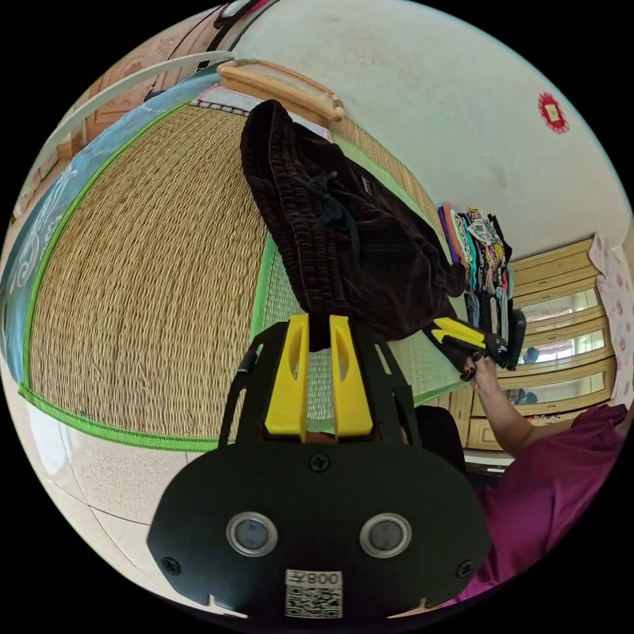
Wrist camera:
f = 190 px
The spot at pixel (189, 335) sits 148 mm from the camera.
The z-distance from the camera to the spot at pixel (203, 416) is 140 mm.
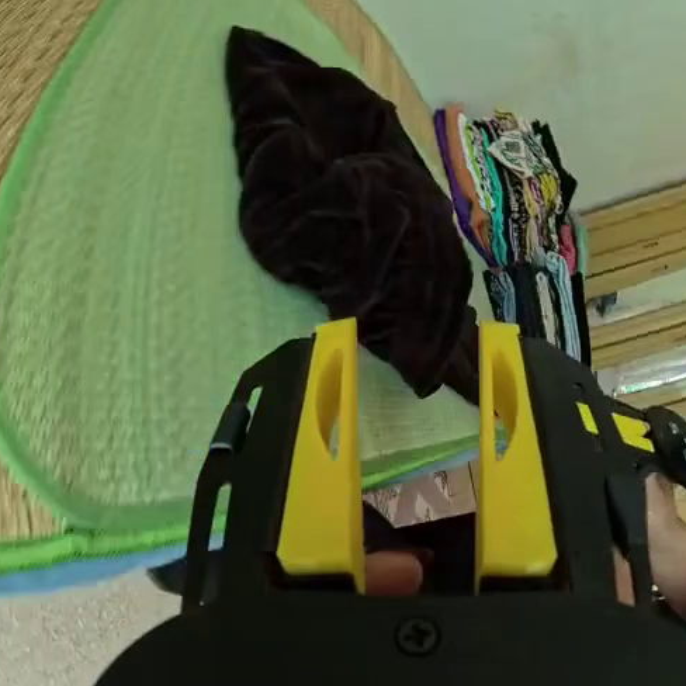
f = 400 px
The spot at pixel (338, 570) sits 63 mm from the camera.
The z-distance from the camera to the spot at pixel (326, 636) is 48 mm.
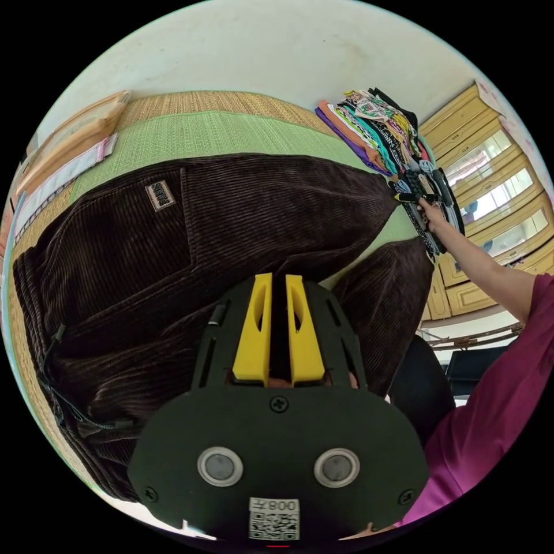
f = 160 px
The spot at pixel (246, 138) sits 292 mm from the camera.
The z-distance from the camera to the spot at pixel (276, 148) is 323 mm.
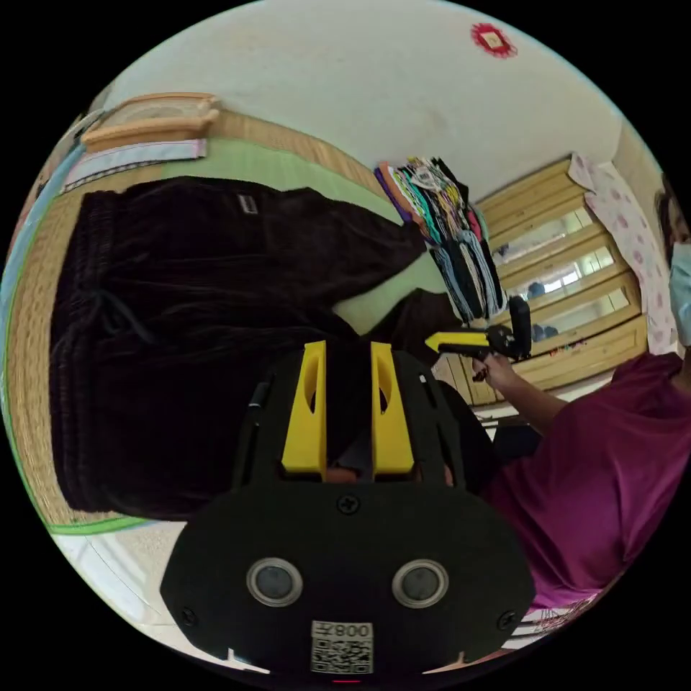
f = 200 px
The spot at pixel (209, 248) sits 216 mm from the camera.
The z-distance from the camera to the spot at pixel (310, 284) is 327 mm.
